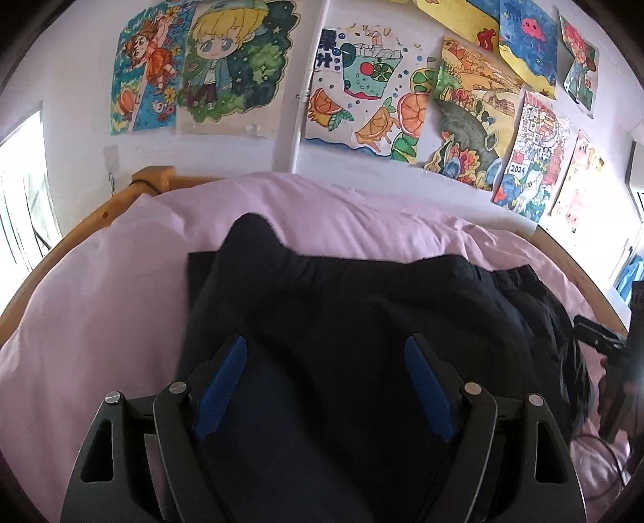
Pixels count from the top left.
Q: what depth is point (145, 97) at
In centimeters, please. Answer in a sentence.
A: Looking through the camera, point (145, 97) is about 36.9cm away.
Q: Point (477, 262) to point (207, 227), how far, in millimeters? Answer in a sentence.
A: The vector from point (477, 262) to point (207, 227) has a length of 494mm.
